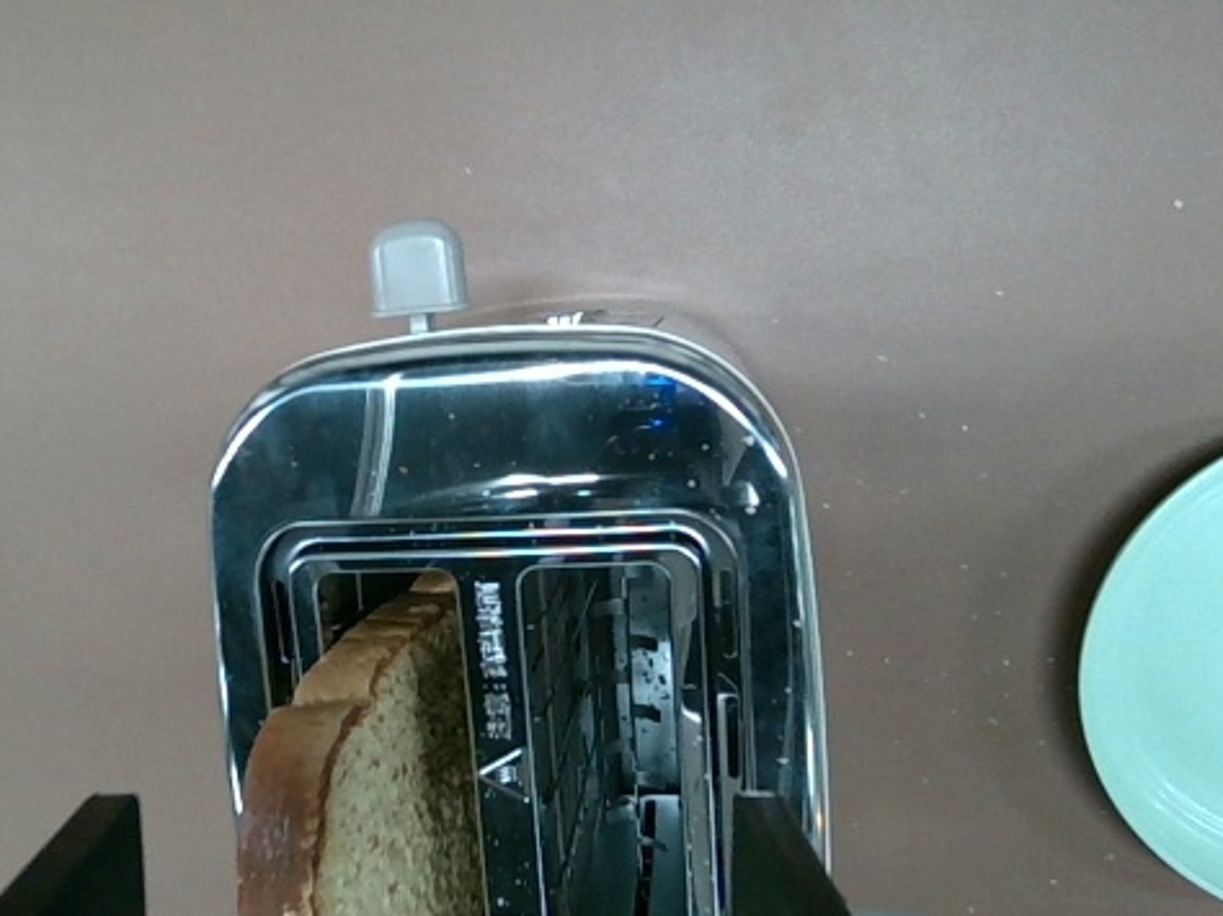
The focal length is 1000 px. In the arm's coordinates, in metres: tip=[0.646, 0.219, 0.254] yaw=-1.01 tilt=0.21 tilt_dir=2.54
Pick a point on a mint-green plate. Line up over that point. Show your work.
Mint-green plate: pixel (1203, 633)
Spot straight below the gripper: (525, 637)
Error right in the image: about 0.230 m
Error up in the image: about -0.055 m
Image right, in the arm's axes = (cos(yaw), sin(yaw)) = (cos(-1.01), sin(-1.01)) = (0.532, -0.847)
Image up, in the arm's axes = (-sin(yaw), cos(yaw)) = (0.847, 0.532)
Move = error right * image right + error up * image up = 0.230 * (0.532, -0.847) + (-0.055) * (0.847, 0.532) = (0.076, -0.224) m
Target = tip + move = (0.646, 0.219) + (0.076, -0.224) = (0.722, -0.005) m
Length of the move = sqrt(0.076^2 + (-0.224)^2) = 0.237 m
Lined up before moving (within 0.02 m)? 0.237 >= 0.02, so no
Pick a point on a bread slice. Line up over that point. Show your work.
Bread slice: pixel (359, 865)
Spot straight below the gripper: (525, 637)
Error right in the image: about -0.035 m
Error up in the image: about -0.046 m
Image right, in the arm's axes = (cos(yaw), sin(yaw)) = (cos(-1.01), sin(-1.01)) = (0.532, -0.847)
Image up, in the arm's axes = (-sin(yaw), cos(yaw)) = (0.847, 0.532)
Move = error right * image right + error up * image up = -0.035 * (0.532, -0.847) + (-0.046) * (0.847, 0.532) = (-0.058, 0.005) m
Target = tip + move = (0.646, 0.219) + (-0.058, 0.005) = (0.588, 0.224) m
Length of the move = sqrt((-0.058)^2 + 0.005^2) = 0.058 m
Lined up before moving (within 0.02 m)? 0.058 >= 0.02, so no
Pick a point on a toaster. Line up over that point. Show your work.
Toaster: pixel (579, 463)
Spot straight below the gripper: (525, 637)
Error right in the image: about 0.013 m
Error up in the image: about 0.044 m
Image right, in the arm's axes = (cos(yaw), sin(yaw)) = (cos(-1.01), sin(-1.01)) = (0.532, -0.847)
Image up, in the arm's axes = (-sin(yaw), cos(yaw)) = (0.847, 0.532)
Move = error right * image right + error up * image up = 0.013 * (0.532, -0.847) + 0.044 * (0.847, 0.532) = (0.044, 0.012) m
Target = tip + move = (0.646, 0.219) + (0.044, 0.012) = (0.690, 0.231) m
Length of the move = sqrt(0.044^2 + 0.012^2) = 0.046 m
Lined up before moving (within 0.02 m)? 0.046 >= 0.02, so no
